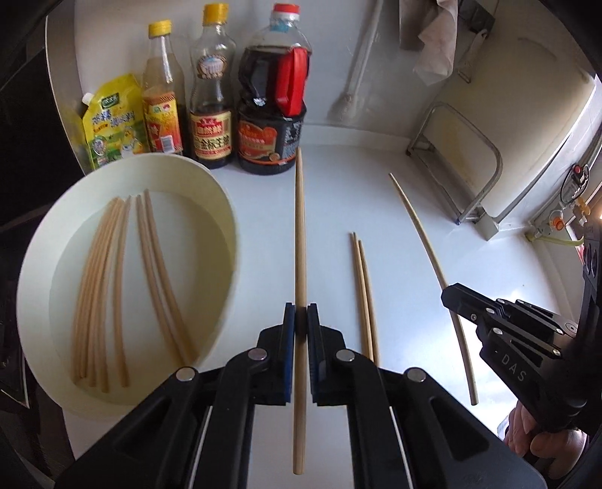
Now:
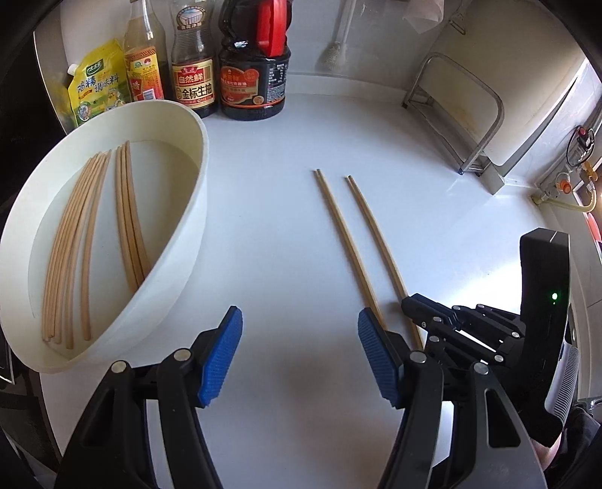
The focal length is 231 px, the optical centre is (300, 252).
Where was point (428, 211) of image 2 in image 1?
[426, 267]
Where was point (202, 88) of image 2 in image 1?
[220, 140]
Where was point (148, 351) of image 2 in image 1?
hidden
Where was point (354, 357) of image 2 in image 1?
hidden
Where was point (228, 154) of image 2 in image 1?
[247, 212]
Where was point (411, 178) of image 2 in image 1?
[411, 234]
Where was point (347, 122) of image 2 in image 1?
[354, 177]
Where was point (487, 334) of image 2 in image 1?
moved
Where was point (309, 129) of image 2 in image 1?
[320, 186]
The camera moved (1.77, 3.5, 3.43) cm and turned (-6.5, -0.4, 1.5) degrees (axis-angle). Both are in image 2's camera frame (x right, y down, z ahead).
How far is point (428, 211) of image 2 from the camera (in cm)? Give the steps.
Match in image 1: (426, 267)
Lens distortion: too large to triangulate
Depth ≈ 26.4 cm
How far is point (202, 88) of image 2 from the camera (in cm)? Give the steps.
Match in image 1: (220, 140)
Lens distortion: too large to triangulate
Depth ≈ 24.2 cm
